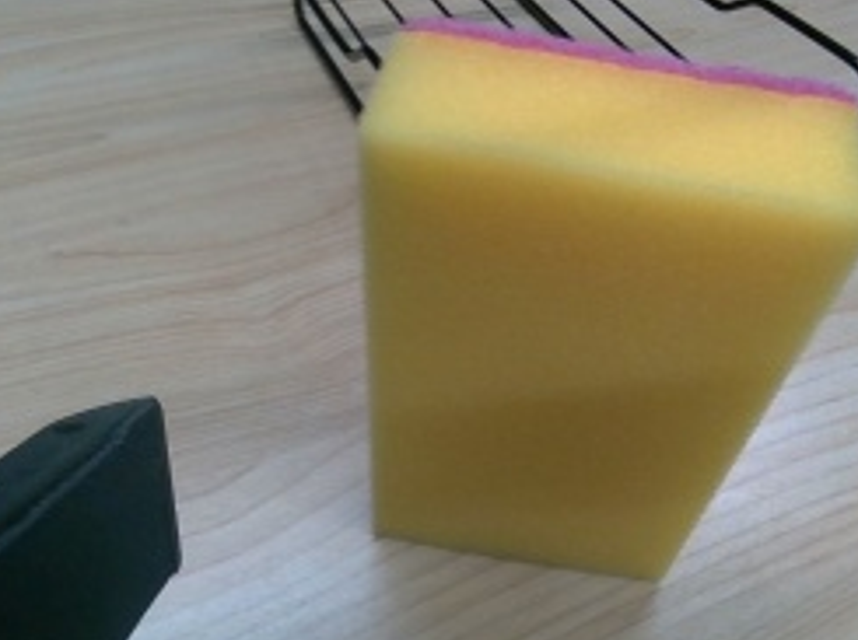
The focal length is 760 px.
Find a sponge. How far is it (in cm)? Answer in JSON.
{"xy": [621, 201], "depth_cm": 10.1}
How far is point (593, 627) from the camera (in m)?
0.17
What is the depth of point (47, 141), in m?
0.26
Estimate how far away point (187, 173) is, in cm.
25.8
